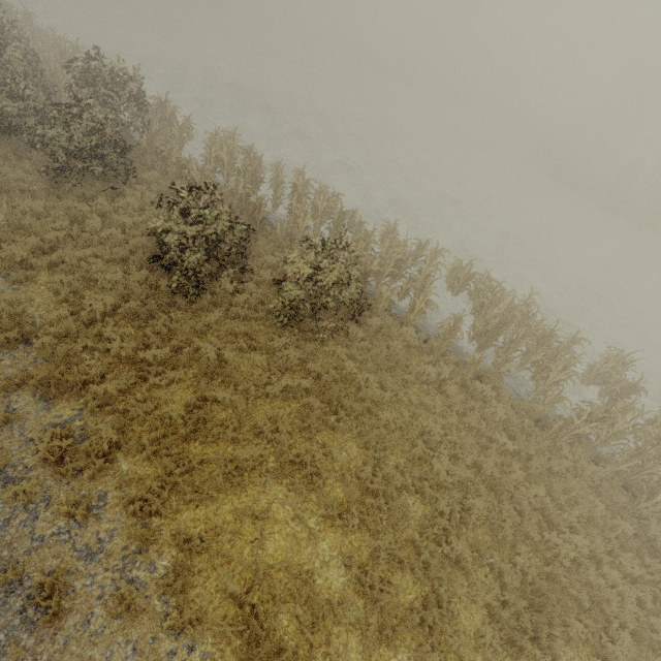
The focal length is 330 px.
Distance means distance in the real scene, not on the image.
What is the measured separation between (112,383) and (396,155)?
26634 millimetres

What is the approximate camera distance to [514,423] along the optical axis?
30.1 ft

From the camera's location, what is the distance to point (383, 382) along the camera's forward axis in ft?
31.5

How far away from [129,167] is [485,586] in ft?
57.4

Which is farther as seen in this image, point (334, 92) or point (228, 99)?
point (334, 92)

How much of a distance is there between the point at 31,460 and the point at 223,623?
14.6 feet

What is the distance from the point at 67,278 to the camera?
875cm

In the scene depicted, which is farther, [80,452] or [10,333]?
[10,333]

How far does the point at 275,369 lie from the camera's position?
28.1 feet

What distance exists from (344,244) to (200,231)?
4055 millimetres

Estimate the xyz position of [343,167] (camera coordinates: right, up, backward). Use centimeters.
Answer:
(84, 1057, -2147)

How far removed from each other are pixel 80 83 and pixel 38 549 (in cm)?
1601

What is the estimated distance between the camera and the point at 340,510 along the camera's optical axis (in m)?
6.91

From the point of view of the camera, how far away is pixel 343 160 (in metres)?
22.4

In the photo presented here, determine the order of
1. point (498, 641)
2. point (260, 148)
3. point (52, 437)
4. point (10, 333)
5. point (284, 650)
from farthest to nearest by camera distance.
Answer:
point (260, 148), point (10, 333), point (52, 437), point (498, 641), point (284, 650)

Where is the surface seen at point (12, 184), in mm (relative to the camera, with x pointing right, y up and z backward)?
(-10458, 4812, -10883)

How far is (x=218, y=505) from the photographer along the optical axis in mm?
6418

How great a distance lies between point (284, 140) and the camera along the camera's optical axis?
72.3ft

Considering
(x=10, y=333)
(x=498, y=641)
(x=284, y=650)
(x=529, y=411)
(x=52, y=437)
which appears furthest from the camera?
(x=529, y=411)

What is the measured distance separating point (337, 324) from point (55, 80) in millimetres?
19294

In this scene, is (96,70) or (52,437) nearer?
(52,437)
